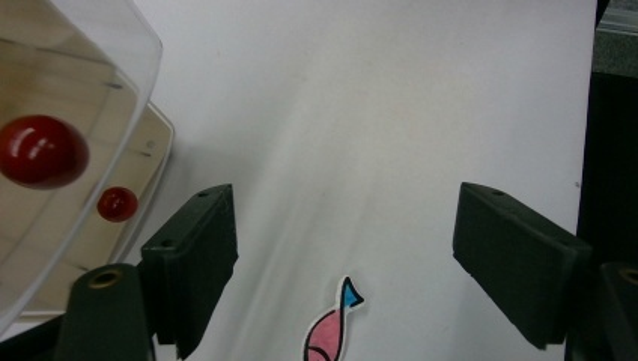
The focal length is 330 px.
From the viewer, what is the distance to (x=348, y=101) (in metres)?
0.231

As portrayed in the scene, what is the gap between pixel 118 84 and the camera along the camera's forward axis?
16.3 cm

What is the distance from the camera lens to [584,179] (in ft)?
0.685

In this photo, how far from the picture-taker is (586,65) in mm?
220

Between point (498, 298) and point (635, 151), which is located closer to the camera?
point (498, 298)

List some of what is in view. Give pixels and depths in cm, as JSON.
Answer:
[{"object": "small pink fish sticker", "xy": [328, 336], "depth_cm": 17.4}, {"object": "red knob", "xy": [41, 151], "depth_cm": 7.1}]

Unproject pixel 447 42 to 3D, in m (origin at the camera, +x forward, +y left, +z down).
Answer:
(0.240, -0.095, -0.102)

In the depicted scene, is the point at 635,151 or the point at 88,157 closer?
the point at 88,157

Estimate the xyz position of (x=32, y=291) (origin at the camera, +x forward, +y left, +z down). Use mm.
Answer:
(142, 126, 48)

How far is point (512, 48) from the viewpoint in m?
0.232

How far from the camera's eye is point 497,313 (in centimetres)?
17.1

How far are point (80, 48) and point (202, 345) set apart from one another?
6.31 inches

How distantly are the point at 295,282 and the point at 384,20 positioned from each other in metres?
0.207

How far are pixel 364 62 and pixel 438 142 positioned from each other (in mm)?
83

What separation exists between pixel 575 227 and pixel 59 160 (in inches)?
9.17

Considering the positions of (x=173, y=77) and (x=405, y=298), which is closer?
(x=405, y=298)

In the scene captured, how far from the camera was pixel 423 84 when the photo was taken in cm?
22.9

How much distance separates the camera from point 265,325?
0.181 meters
